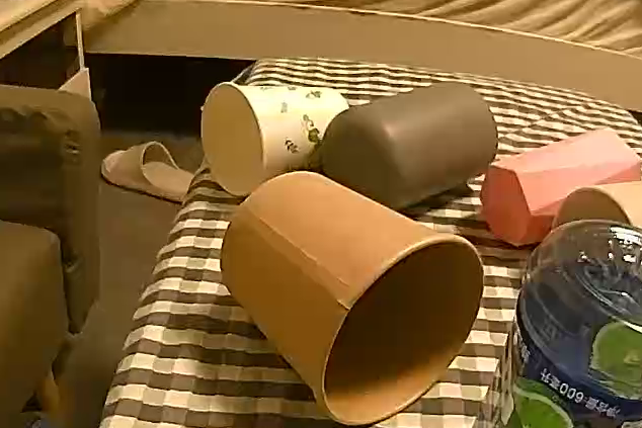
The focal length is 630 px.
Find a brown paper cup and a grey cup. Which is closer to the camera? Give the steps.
Brown paper cup: pixel (353, 291), depth ≈ 21.0 cm
Grey cup: pixel (408, 155), depth ≈ 34.5 cm
Compare the depths: 21.0 < 34.5
Closer to the camera: brown paper cup
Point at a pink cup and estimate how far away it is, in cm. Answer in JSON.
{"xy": [554, 182], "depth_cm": 34.0}
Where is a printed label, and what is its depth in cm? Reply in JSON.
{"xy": [592, 391], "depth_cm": 16.1}
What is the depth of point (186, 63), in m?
1.633
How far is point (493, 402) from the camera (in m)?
0.198
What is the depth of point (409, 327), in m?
0.277
